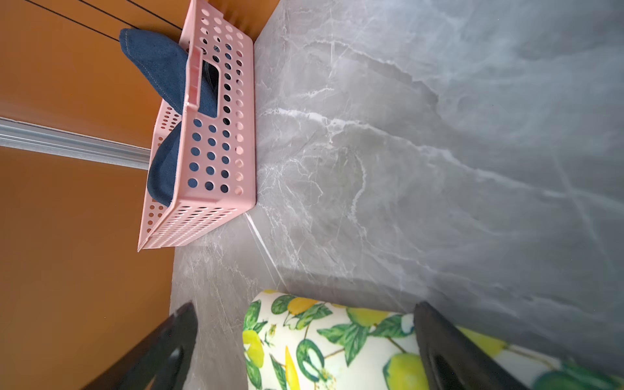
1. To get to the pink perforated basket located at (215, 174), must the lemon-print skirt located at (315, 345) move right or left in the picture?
left
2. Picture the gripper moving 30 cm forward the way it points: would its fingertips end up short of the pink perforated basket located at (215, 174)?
no
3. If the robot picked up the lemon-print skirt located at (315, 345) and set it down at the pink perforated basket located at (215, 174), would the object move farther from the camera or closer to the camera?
farther
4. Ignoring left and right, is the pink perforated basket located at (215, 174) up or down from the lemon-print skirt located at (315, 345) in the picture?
up
